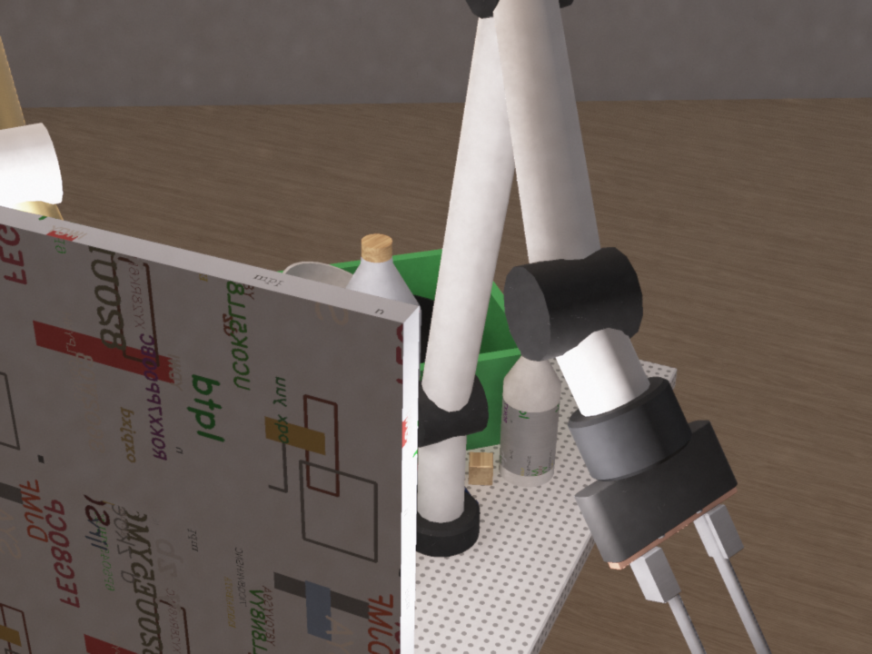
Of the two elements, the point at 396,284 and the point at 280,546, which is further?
the point at 396,284

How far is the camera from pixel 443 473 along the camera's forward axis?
1312 millimetres

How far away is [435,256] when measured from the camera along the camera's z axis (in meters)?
1.657

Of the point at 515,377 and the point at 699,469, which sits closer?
the point at 699,469

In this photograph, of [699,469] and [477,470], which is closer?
[699,469]

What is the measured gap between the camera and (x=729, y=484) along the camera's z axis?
2.910 ft

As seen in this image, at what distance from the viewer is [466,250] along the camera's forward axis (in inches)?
44.52

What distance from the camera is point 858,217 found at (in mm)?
3896

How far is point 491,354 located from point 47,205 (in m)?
0.571

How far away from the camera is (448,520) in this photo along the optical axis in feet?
4.413

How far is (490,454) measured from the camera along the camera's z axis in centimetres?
145.9

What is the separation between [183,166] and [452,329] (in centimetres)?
305.9

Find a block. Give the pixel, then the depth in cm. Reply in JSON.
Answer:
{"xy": [480, 469], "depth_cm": 144.2}

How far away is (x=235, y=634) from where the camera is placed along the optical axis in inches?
35.33

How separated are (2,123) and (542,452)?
2.200 ft

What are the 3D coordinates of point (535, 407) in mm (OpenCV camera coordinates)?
(106, 85, 1397)

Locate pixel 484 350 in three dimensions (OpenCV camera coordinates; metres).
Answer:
(0.060, 0.029, 1.632)

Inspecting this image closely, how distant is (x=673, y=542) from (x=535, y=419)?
1323mm
